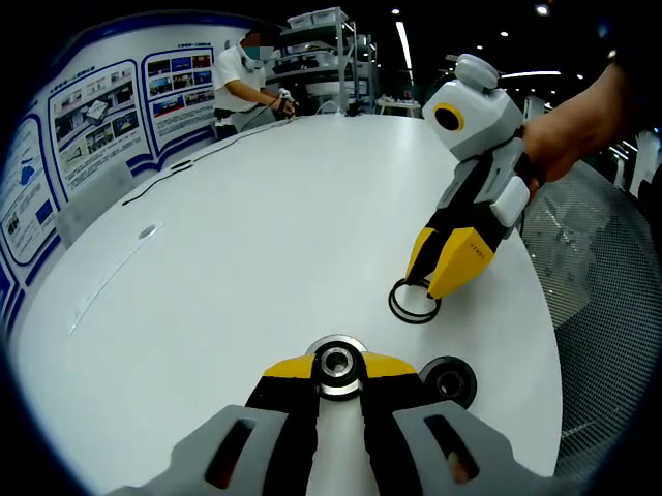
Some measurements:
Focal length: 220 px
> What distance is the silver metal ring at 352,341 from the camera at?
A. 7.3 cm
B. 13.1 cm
B
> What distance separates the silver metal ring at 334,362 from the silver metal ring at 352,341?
1.7 cm
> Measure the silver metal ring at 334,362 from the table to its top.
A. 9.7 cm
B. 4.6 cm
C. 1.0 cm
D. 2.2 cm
D
